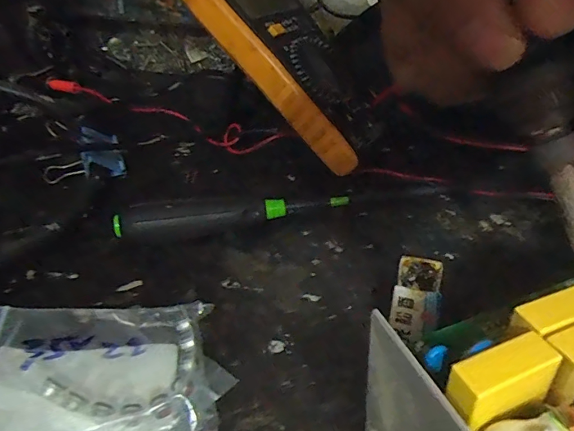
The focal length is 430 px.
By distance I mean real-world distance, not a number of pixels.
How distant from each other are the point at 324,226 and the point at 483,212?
0.332 ft

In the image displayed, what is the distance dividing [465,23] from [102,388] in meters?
0.184

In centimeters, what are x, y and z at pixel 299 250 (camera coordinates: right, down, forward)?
(0.8, 2.1, 25.1)

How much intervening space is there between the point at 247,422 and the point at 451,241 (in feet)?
0.497

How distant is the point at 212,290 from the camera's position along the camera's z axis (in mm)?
232

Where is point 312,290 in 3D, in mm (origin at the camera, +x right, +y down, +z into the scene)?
(13, 40, 228)

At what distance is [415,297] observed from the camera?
195 millimetres

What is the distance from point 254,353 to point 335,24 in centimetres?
43.0

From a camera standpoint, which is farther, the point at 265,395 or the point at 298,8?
the point at 298,8

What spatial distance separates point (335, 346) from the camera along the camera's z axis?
0.199 metres

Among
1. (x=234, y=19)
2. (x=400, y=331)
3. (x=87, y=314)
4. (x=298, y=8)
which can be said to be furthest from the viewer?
(x=298, y=8)

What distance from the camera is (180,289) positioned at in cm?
23.4

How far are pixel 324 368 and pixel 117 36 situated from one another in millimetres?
431

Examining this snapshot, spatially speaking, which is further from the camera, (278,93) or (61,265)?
(278,93)

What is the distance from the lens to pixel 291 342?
0.666ft

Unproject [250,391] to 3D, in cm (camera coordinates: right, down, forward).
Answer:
(-1.5, 7.4, 18.5)

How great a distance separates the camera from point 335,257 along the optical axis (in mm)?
245

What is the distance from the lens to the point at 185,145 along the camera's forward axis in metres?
0.358

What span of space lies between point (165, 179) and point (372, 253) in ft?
0.533

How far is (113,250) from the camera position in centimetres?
26.0

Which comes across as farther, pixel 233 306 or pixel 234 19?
pixel 234 19

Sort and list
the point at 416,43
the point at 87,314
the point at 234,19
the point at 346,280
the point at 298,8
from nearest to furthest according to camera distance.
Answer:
the point at 416,43, the point at 87,314, the point at 346,280, the point at 234,19, the point at 298,8

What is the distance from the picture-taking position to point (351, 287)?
227mm
